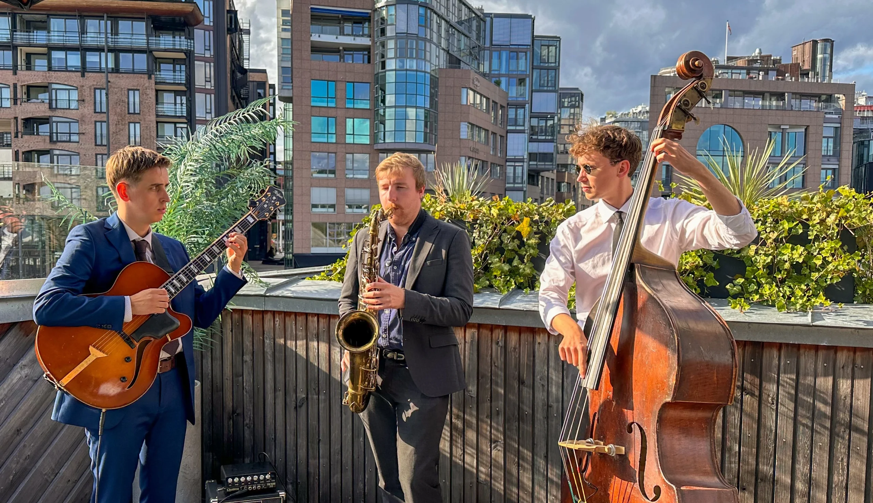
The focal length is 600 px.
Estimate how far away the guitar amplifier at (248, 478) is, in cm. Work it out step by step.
Edge pixels: (220, 479), (276, 474)
True span: about 30.9 cm
Span in pixels = sqrt((276 - 220)^2 + (479 - 474)^2) = 56 px
Depth = focal length * true span / span in pixels = 600 * 30.9 / 56 = 331.1 cm
